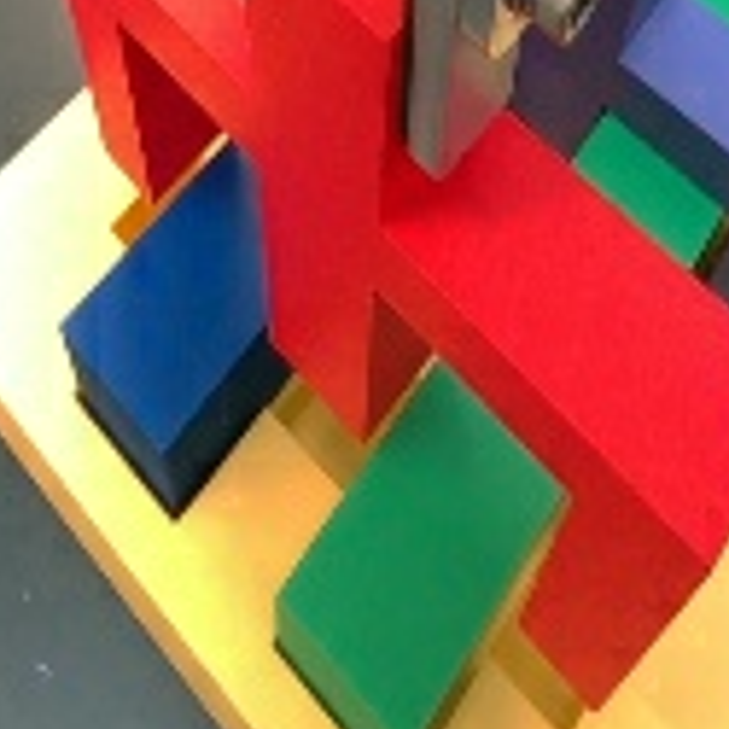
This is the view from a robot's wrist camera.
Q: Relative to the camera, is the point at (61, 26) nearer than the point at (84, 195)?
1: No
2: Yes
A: 1
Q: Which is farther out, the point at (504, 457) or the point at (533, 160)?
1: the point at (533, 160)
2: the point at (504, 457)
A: 2
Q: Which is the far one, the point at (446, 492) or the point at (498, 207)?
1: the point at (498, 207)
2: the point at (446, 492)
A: 2
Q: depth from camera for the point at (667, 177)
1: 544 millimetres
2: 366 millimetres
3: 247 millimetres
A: 3
